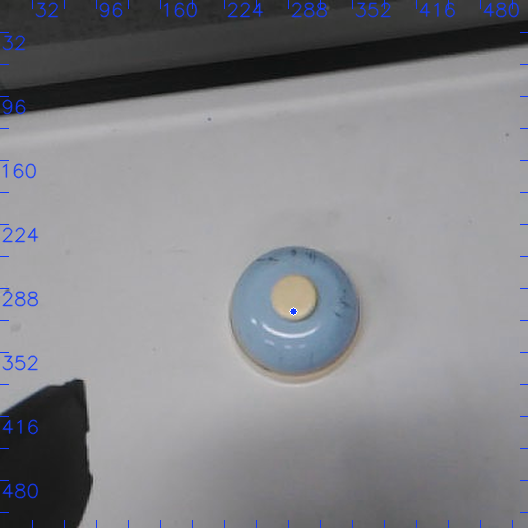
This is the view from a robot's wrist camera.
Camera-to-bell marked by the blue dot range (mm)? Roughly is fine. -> about 269 mm
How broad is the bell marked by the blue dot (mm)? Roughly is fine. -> about 60 mm
